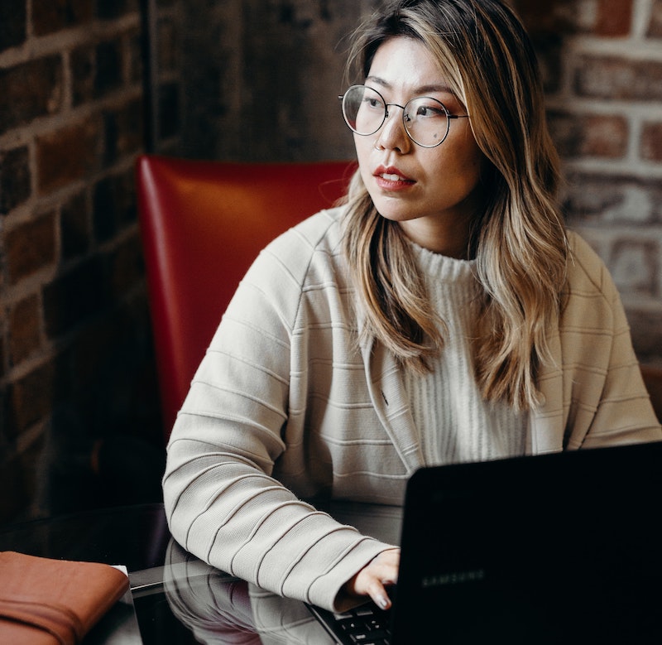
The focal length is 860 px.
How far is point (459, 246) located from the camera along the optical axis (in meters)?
1.29

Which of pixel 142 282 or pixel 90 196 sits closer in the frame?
pixel 90 196

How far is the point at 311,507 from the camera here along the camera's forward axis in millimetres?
984

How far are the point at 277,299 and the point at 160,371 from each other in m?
0.32

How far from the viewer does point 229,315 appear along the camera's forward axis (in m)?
1.17

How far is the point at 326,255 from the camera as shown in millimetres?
1228

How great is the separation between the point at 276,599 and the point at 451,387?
455mm

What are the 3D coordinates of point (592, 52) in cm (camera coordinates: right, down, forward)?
(53, -55, 175)

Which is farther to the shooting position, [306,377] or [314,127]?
[314,127]

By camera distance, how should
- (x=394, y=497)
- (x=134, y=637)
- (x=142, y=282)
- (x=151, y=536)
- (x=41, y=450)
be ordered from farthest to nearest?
(x=142, y=282), (x=41, y=450), (x=394, y=497), (x=151, y=536), (x=134, y=637)

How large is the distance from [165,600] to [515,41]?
0.82 m

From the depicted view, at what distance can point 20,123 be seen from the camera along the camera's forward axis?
1.28 meters

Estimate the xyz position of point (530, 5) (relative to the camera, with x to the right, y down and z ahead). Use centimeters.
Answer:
(40, -64, 174)

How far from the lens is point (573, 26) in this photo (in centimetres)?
174

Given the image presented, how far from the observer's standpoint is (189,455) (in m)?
1.04

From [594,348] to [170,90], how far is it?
106 cm

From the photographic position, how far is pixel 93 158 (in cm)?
155

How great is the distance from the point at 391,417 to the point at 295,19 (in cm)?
100

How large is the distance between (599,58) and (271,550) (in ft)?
4.25

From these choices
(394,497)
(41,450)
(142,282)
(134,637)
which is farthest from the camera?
(142,282)

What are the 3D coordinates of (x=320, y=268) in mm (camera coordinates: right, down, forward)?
(-15, -76, 1213)

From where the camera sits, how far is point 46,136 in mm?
1365

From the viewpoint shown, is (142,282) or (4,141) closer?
(4,141)
